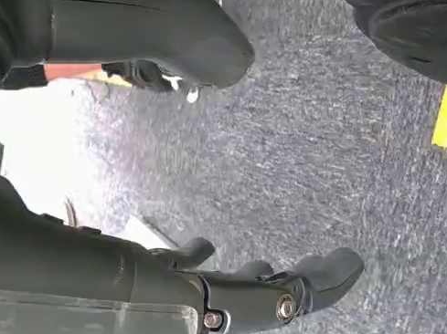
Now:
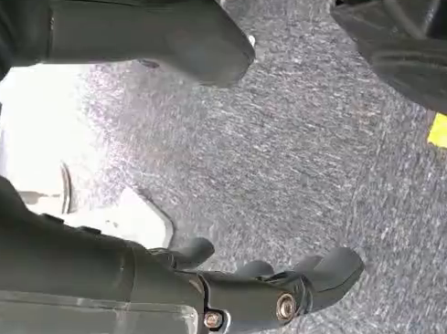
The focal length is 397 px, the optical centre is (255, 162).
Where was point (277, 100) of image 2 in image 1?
[276, 117]
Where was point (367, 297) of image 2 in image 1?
[385, 308]
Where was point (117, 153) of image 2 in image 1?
[120, 184]
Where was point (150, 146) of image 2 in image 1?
[152, 173]
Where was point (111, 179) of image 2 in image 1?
[116, 210]
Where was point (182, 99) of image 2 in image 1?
[181, 125]
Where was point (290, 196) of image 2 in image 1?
[297, 211]
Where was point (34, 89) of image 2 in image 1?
[35, 128]
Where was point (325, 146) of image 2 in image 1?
[329, 158]
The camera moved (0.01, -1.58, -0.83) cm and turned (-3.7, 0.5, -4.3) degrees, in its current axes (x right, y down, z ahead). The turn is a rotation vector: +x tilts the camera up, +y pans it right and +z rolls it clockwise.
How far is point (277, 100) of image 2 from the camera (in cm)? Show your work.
Match in image 1: (276, 117)
Lens distortion: small
Without the rotation = (276, 117) rotated by (3.7, -0.5, 4.3) degrees = (277, 92)
Shift in y = 92 − 100 = -8 px, too small to triangulate
Estimated depth ≈ 83.6 cm
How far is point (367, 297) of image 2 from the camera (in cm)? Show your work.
Match in image 1: (385, 308)
Lens distortion: small
Without the rotation = (385, 308) rotated by (3.7, -0.5, 4.3) degrees = (368, 288)
Shift in y = 288 − 297 = -9 px, too small to triangulate
Estimated depth ≈ 66.9 cm
